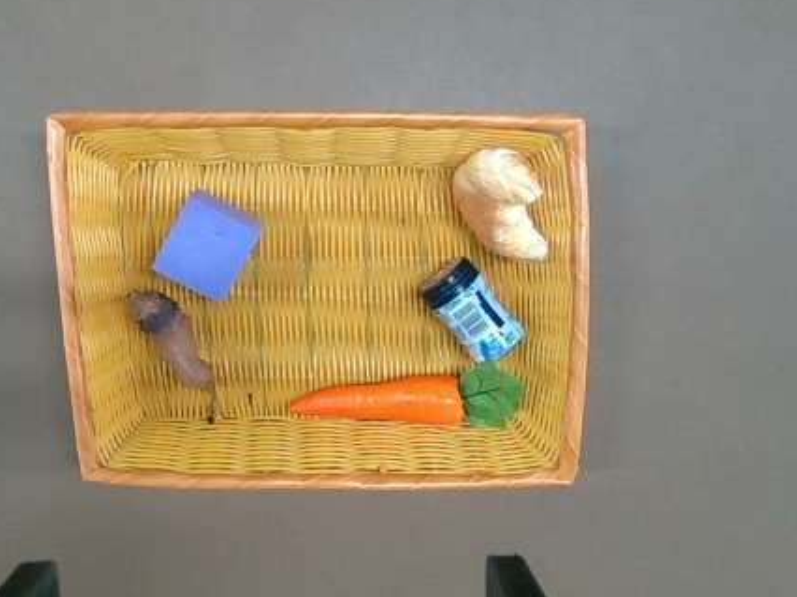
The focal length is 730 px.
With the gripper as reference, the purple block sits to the left.
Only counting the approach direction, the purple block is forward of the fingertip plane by 38.2 centimeters.
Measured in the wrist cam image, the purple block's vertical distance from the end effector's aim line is 6.6 centimeters up.
